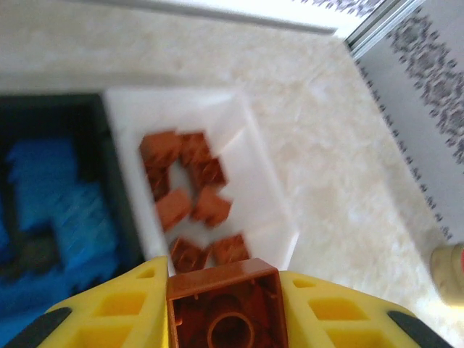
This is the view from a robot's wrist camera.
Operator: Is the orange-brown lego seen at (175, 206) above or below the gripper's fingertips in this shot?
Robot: above
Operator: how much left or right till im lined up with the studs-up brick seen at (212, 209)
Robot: 1.5 centimetres left
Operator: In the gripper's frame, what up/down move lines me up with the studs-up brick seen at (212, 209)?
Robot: 6.7 centimetres down
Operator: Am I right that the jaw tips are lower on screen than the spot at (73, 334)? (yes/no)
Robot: no
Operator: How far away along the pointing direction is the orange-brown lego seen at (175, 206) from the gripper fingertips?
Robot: 13.6 centimetres
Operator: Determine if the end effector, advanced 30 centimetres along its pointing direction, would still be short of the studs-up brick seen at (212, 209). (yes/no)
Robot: no
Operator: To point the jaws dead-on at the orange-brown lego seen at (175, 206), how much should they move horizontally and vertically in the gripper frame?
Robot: 4.6 centimetres left / 5.6 centimetres down
